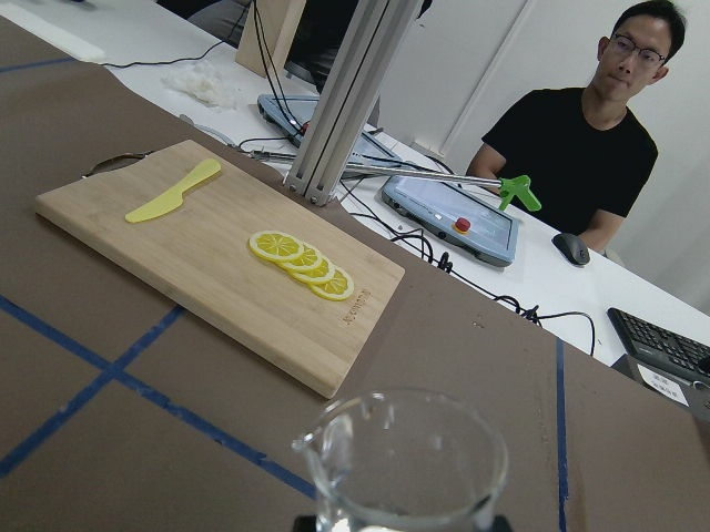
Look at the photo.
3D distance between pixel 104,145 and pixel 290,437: 42cm
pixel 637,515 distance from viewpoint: 51cm
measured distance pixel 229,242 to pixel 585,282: 89cm
